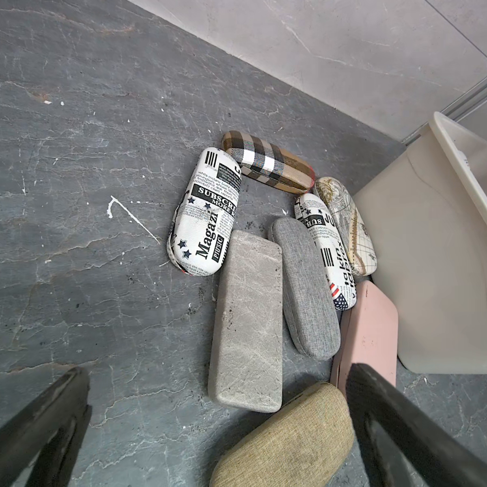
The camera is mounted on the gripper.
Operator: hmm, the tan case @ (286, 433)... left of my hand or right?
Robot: Right.
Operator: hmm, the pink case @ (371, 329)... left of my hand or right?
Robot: Right.
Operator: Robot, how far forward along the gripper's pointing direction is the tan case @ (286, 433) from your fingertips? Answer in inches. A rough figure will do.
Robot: 3 inches.
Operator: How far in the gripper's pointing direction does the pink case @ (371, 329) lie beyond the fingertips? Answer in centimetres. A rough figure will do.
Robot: 19 centimetres.
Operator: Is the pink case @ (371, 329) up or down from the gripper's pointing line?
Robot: Down.
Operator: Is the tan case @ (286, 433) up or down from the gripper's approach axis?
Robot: Down.
